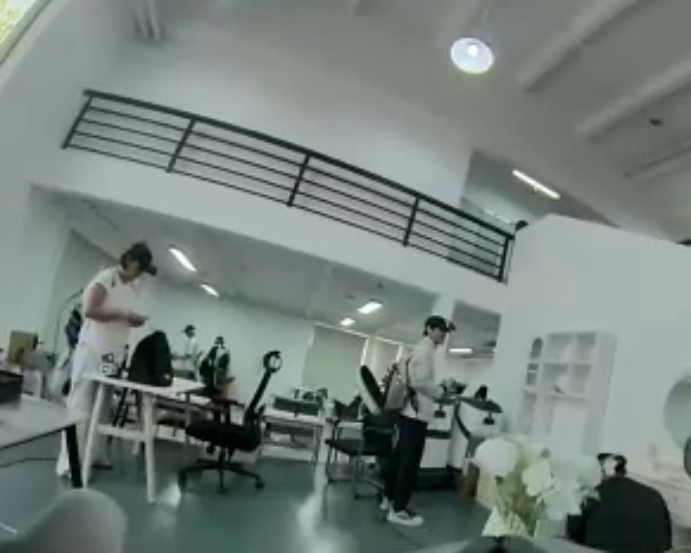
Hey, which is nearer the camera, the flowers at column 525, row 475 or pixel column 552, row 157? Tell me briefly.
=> The closer one is the flowers at column 525, row 475.
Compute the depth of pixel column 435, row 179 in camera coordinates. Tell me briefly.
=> Its depth is about 16.6 feet.
